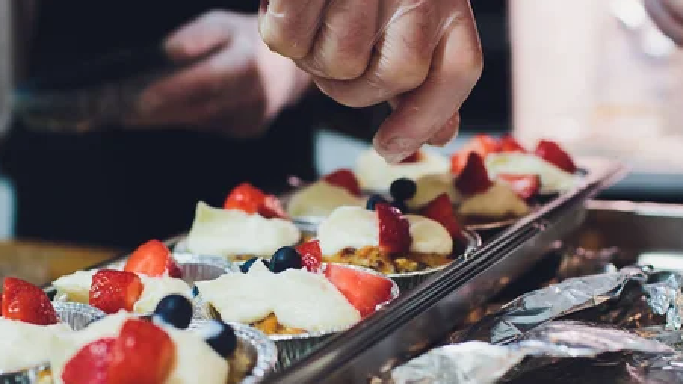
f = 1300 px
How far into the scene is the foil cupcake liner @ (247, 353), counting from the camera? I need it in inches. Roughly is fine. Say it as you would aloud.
Seventeen inches.

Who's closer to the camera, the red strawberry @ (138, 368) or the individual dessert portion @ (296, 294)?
The red strawberry.

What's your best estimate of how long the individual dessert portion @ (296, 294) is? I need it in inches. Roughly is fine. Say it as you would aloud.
Three inches.

